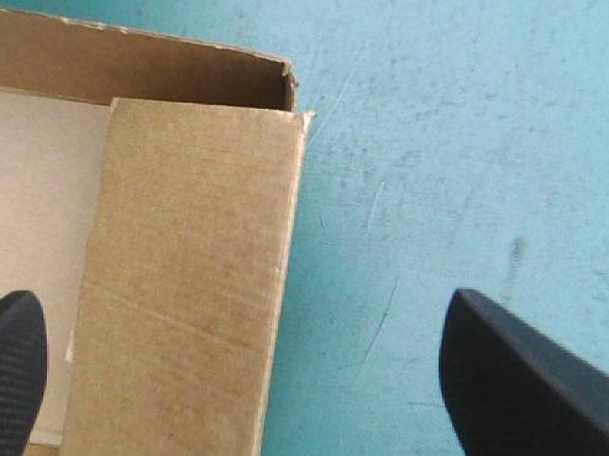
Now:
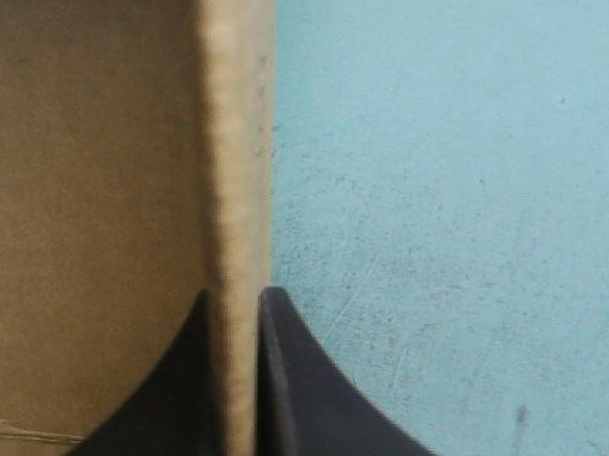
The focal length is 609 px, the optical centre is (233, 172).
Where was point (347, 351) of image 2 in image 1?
[314, 190]
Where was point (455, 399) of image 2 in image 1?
[440, 235]
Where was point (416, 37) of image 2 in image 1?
out of view
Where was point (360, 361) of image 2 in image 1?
[329, 200]
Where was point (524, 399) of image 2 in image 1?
[522, 230]
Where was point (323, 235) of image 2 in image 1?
[282, 50]
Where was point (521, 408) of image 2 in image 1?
[518, 239]
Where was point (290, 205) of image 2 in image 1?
[240, 14]
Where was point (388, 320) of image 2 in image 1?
[363, 150]
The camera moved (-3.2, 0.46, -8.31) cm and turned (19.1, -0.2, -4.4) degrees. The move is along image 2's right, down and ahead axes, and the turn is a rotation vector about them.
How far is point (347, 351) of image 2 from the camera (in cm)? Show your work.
In image 1: (314, 190)
Lens distortion: small
Corrected for the turn = (314, 190) rotated by (-19.1, 0.2, 4.4) degrees = (312, 410)
Shift in y = 410 − 351 = 59 px
Pixels from centre = 410 − 172 = 238 px
Depth = (focal length × move down − pixels from centre × move ahead) / shift = (609 × 0.46 − 238 × (-8.31)) / 59 = (280.14 − (-1977.78)) / 59 = 2257.92 / 59 = 38.3 cm
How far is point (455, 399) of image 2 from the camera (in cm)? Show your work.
In image 1: (440, 235)
Lens distortion: small
Corrected for the turn = (440, 235) rotated by (-19.1, 0.2, 4.4) degrees = (449, 475)
Shift in y = 475 − 399 = 76 px
Pixels from centre = 475 − 172 = 303 px
Depth = (focal length × move down − pixels from centre × move ahead) / shift = (609 × 0.46 − 303 × (-8.31)) / 76 = (280.14 − (-2517.93)) / 76 = 2798.07 / 76 = 36.8 cm
